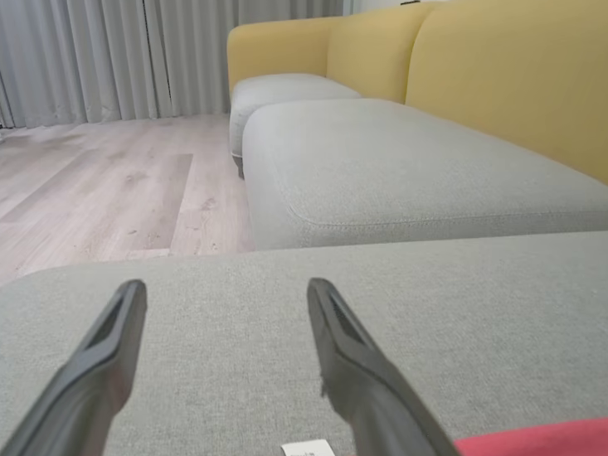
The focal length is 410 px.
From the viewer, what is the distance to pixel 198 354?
10.81 inches

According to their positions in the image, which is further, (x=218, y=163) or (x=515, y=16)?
(x=218, y=163)

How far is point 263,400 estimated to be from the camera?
24.1 cm

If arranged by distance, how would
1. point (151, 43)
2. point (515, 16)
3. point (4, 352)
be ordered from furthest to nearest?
point (151, 43), point (515, 16), point (4, 352)

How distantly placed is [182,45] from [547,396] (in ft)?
11.949

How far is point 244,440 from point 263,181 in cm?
73.4

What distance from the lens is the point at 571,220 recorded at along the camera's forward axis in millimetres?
668

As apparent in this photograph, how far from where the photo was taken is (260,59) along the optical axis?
280.6 cm

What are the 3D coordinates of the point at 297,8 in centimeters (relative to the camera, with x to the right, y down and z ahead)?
(-6.7, -175.6, 342.6)

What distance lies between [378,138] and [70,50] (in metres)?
3.244

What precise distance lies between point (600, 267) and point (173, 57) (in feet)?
11.594

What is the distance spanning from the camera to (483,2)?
123.6 cm

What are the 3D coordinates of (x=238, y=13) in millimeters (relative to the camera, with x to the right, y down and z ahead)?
(-531, -1719, 3337)

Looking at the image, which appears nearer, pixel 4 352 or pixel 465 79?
pixel 4 352

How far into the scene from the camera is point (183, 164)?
209.2 centimetres

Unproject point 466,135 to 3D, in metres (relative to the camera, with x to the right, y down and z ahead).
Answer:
(0.347, -0.199, 0.980)

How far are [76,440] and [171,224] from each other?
1417 mm

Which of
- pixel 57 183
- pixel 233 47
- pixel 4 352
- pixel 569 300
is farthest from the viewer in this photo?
pixel 233 47

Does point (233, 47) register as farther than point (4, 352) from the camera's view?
Yes

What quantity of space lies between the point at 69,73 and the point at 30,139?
30.58 inches

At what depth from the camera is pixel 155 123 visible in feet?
10.466

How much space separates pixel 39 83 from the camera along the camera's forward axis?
314.0 cm

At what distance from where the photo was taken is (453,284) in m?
0.370
